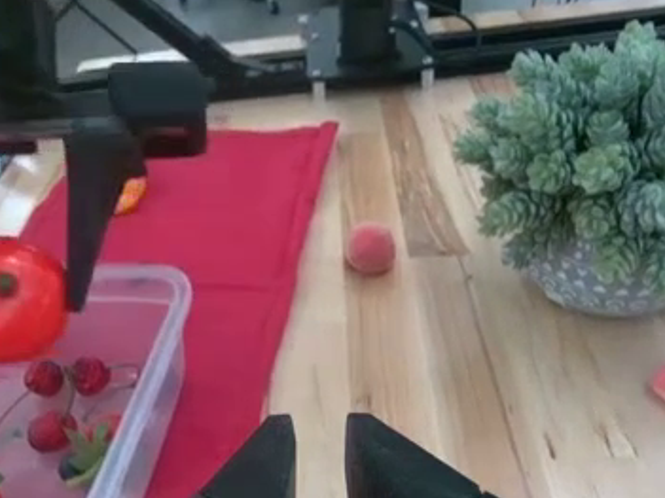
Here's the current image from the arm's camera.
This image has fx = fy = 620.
If a background remover erased everything farther away than the nearer of the red ball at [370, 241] and the potted plant, would the red ball survive? -> No.
In pixel coordinates, is x of the potted plant minus x of the red ball positive or negative? -> Positive.
Turn this picture through a full turn: is the potted plant then on the right or left of it? -> Right.
If the photo were a map with north at the top, would the potted plant be north of the red ball? -> Yes.
Of the statements the red ball is nearer or the potted plant is nearer, regarding closeness to the lens, which one is an error? -> The red ball is nearer.
If this photo were flipped upside down, would the potted plant appear above the red ball? -> No.
